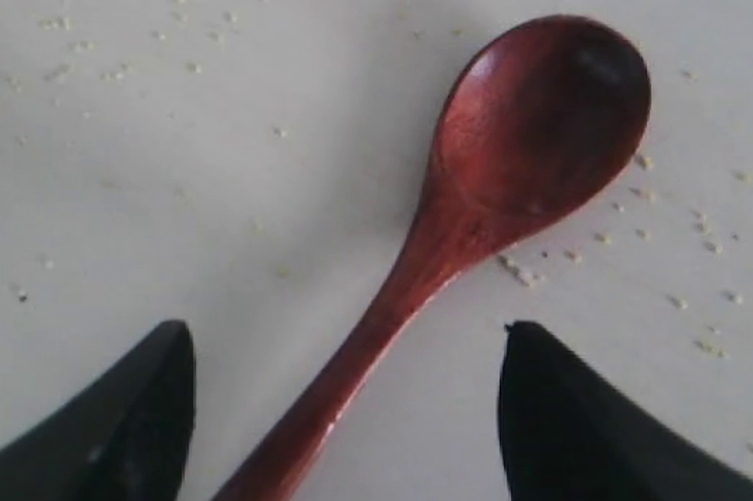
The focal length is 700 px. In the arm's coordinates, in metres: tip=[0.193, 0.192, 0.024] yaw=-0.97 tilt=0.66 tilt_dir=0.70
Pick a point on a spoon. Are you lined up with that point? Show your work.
Spoon: pixel (546, 113)
Where the gripper would land if lowered vertically: (356, 376)
Gap right in the image: about 0.042 m
Gap up in the image: about 0.057 m
Image right, in the arm's axes = (cos(yaw), sin(yaw)) = (cos(-0.97), sin(-0.97)) = (0.565, -0.825)
Image up, in the arm's axes = (-sin(yaw), cos(yaw)) = (0.825, 0.565)
Move = gap right * image right + gap up * image up = 0.042 * (0.565, -0.825) + 0.057 * (0.825, 0.565) = (0.071, -0.002) m
New position = tip + move = (0.193, 0.192) + (0.071, -0.002) = (0.264, 0.190) m
Length of the move = sqrt(0.071^2 + (-0.002)^2) = 0.071 m
Lined up (within 0.02 m)? 0.071 >= 0.02, so no
